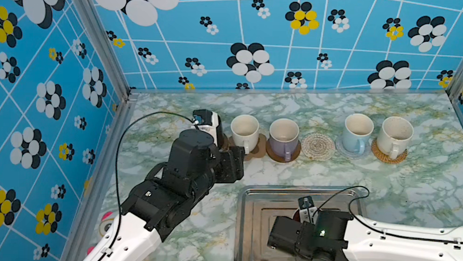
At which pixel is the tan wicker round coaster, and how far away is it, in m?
(375, 150), 1.063 m
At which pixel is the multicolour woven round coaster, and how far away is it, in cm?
(316, 146), 107.3 cm
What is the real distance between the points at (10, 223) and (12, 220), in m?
0.008
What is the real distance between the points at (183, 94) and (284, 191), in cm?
51.7
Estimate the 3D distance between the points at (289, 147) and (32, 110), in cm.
64.5
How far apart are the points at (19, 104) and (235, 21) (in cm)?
60.3
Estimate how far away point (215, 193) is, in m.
0.98
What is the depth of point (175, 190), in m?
0.55
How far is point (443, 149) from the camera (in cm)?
107.1
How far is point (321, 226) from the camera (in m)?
0.56
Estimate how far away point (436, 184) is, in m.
0.99
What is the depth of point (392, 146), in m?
0.98
